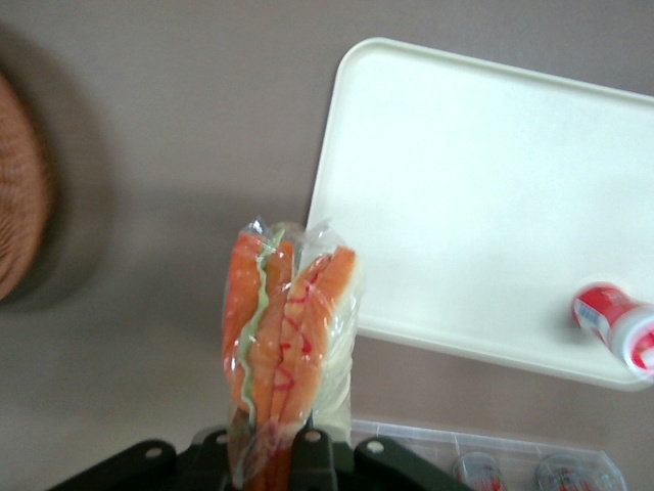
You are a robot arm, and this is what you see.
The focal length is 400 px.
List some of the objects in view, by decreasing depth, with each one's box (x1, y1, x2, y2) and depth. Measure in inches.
1. clear plastic container: [352, 419, 627, 491], 17.4 in
2. clear plastic container: [453, 451, 507, 491], 17.2 in
3. white tray: [308, 39, 654, 390], 14.5 in
4. brown wicker basket: [0, 75, 52, 299], 13.1 in
5. red and white bottle: [572, 283, 654, 381], 13.0 in

